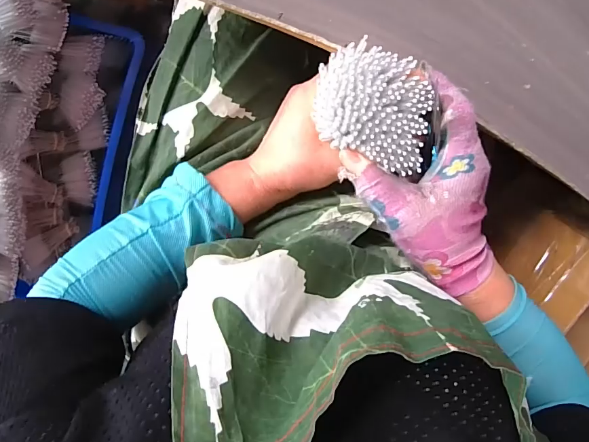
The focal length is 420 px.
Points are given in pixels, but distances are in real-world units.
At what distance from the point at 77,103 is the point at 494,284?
63.9 cm

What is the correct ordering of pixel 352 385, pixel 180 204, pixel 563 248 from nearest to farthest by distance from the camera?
pixel 352 385 < pixel 180 204 < pixel 563 248

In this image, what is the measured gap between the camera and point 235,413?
0.17 metres

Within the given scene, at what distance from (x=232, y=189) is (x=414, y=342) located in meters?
0.19

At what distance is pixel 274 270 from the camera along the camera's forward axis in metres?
0.21

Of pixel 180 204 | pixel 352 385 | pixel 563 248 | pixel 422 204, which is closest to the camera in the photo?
pixel 352 385

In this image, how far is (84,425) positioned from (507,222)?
0.61 meters

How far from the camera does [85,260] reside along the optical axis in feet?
0.88

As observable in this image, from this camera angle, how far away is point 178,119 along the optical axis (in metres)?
0.35

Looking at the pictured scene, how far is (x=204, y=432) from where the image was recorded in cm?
15.5

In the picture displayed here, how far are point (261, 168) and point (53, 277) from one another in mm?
174

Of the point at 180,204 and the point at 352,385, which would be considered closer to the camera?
the point at 352,385

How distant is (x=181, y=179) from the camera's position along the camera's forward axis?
29.9 cm

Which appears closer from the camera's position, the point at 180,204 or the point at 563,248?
the point at 180,204

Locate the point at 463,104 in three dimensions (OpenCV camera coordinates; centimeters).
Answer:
(10.4, -7.3, 23.7)

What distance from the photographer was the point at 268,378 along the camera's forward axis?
19.0 cm

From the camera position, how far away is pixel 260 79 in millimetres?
354

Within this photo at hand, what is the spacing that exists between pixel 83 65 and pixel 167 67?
34.5 cm

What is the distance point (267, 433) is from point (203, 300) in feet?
0.23

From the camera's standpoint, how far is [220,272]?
210 mm

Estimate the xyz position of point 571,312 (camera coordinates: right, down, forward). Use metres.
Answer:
(0.329, 0.106, 0.405)

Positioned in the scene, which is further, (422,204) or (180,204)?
(180,204)

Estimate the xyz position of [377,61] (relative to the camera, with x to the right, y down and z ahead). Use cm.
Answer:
(5.1, -9.8, 24.0)
